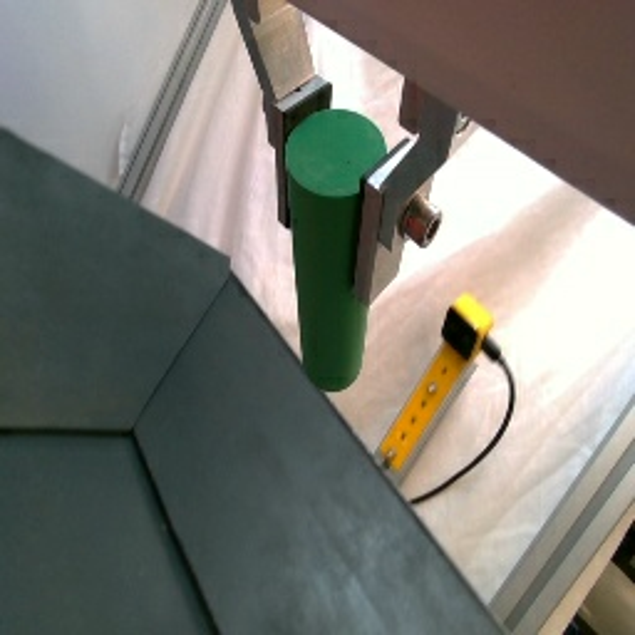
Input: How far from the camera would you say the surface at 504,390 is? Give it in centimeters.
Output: The depth is 47.5 centimeters.
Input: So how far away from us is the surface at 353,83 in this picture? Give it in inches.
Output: About 26.5 inches.
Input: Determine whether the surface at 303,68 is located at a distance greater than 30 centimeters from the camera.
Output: nope
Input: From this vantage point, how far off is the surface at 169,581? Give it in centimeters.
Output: The depth is 35.6 centimeters.
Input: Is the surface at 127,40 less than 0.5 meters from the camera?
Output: nope
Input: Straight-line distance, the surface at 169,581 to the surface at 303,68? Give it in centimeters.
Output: About 35.8 centimeters apart.
